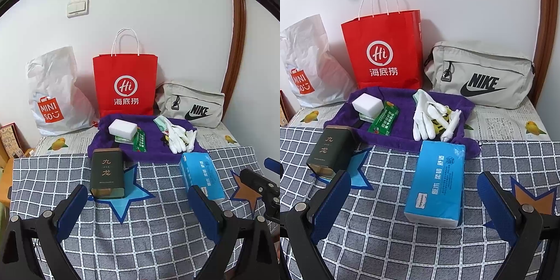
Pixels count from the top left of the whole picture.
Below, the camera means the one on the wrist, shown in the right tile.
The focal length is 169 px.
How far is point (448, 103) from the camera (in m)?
0.490
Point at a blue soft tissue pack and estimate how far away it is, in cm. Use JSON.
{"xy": [438, 183], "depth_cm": 26.6}
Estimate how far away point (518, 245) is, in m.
0.045
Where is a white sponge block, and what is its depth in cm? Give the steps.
Pixel: (366, 103)
Edges: (363, 114), (372, 96)
Size in the image = √((372 - 363)² + (114 - 96)²) = 20 px
Actual size ≈ 5.5 cm
Depth = focal length · actual size / size in the image = 169 · 5.5 / 20 = 46.5 cm
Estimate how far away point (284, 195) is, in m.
0.301
